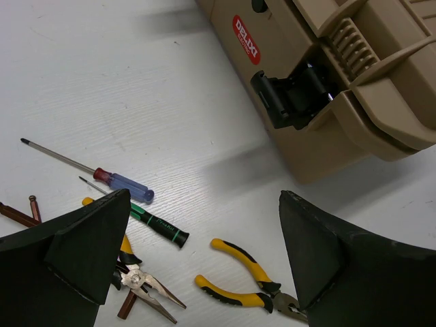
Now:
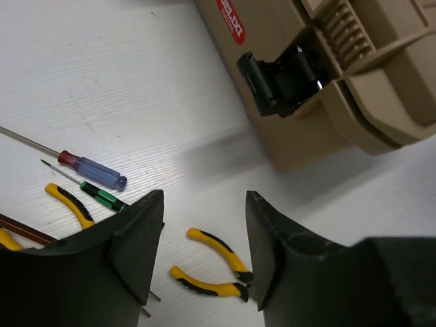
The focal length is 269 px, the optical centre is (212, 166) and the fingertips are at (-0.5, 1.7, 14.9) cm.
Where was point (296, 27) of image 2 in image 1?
[304, 45]
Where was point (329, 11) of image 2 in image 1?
[334, 29]
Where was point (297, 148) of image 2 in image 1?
[314, 159]
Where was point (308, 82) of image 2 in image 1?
[319, 94]
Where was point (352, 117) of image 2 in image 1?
[363, 125]
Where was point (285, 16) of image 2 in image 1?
[294, 36]
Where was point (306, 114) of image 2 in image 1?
[320, 125]
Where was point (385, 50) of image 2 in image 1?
[388, 60]
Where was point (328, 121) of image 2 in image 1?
[341, 131]
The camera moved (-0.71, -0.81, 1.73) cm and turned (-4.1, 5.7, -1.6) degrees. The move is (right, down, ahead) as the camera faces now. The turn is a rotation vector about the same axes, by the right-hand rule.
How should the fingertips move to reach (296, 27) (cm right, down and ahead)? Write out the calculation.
Match in image 1: (304, 45)
Lens distortion: small
Without the rotation = (304, 45) rotated by (4.1, -5.7, 1.6) degrees = (281, 27)
Parallax in x = 281 − 296 = -15 px
Pixels from centre = 281 − 212 = 69 px
Depth = (focal length × move right − pixels from centre × move ahead) ÷ parallax = (269 × (-0.71) − 69 × 1.73) ÷ (-15) = (-190.99 − 119.37) ÷ (-15) = -310.36 ÷ (-15) = 20.7 cm
Right of the camera = (x − centre x) × depth ÷ focal length = (296 − 212) × 20.7 ÷ 269 = 6.5 cm
Down from the camera = (y − centre y) × depth ÷ focal length = (27 − 166) × 20.7 ÷ 269 = -10.7 cm
Offset = (right, down, depth) − fingertips = (6.5, -10.7, 20.7) − (-0.5, 1.7, 14.9) = (7.0, -12.4, 5.8) cm
If I closed now, would that point be between the fingertips? no
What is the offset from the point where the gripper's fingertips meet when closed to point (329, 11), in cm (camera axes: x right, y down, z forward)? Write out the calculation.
Match in image 1: (334, 29)
Lens distortion: small
Without the rotation = (334, 29) rotated by (4.1, -5.7, 1.6) degrees = (311, 13)
Parallax in x = 311 − 329 = -18 px
Pixels from centre = 311 − 212 = 99 px
Depth = (focal length × move right − pixels from centre × move ahead) ÷ parallax = (269 × (-0.71) − 99 × 1.73) ÷ (-18) = (-190.99 − 171.27) ÷ (-18) = -362.26 ÷ (-18) = 20.1 cm
Right of the camera ≈ 8.9 cm
Down from the camera ≈ -11.7 cm
Offset = (right, down, depth) − fingertips = (8.9, -11.7, 20.1) − (-0.5, 1.7, 14.9) = (9.4, -13.4, 5.2) cm
If I closed now, would that point be between the fingertips? no
